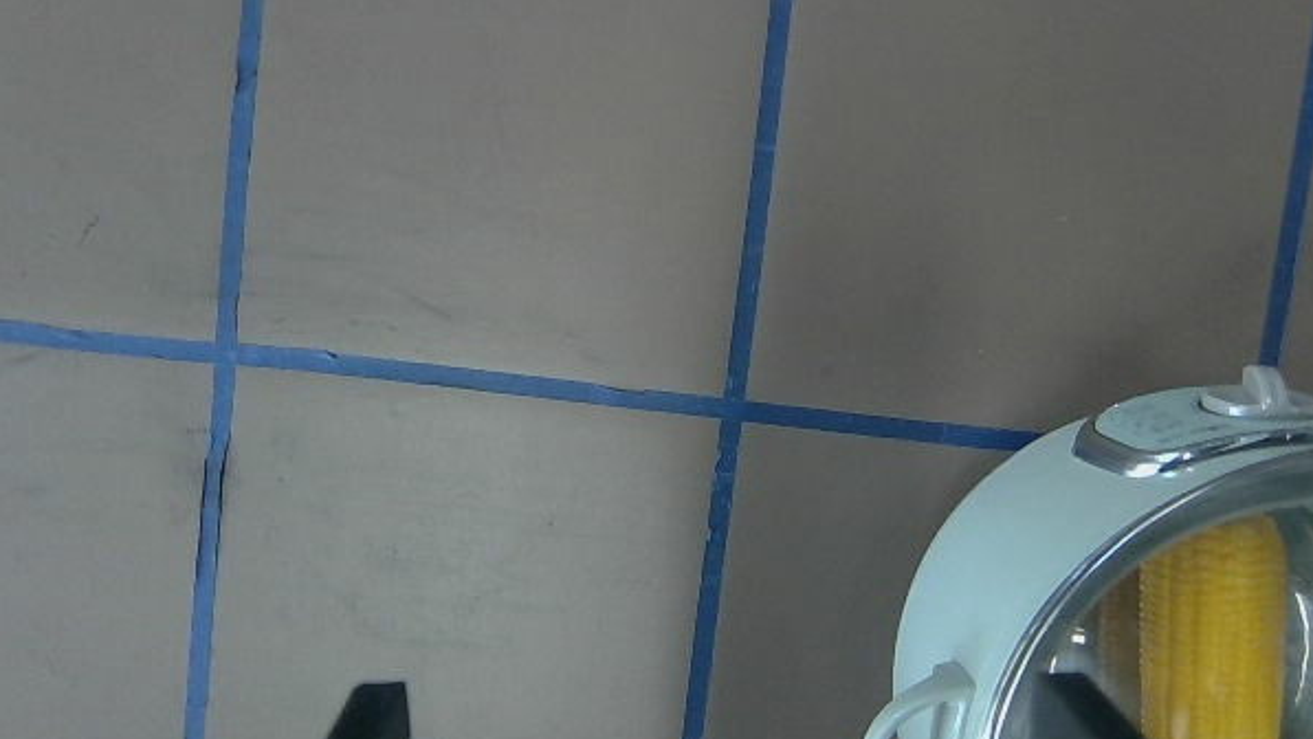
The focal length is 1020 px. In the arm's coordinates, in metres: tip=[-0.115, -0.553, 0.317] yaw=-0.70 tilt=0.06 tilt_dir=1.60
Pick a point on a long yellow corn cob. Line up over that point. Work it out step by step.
Long yellow corn cob: at (1215, 590)
Going straight down, the gripper lands at: (686, 416)
Error right in the image ≈ 0.198 m
Error up in the image ≈ -0.053 m
Image right, in the arm's axes = (cos(yaw), sin(yaw)) = (cos(-0.70), sin(-0.70)) = (0.765, -0.644)
Image up, in the arm's axes = (-sin(yaw), cos(yaw)) = (0.644, 0.765)
Move = error right * image right + error up * image up = 0.198 * (0.765, -0.644) + (-0.053) * (0.644, 0.765) = (0.117, -0.168) m
New position = tip + move = (-0.115, -0.553) + (0.117, -0.168) = (0.002, -0.721) m
Length of the move = sqrt(0.117^2 + (-0.168)^2) = 0.205 m
Already lined up (within 0.02 m)? 0.205 >= 0.02, so no
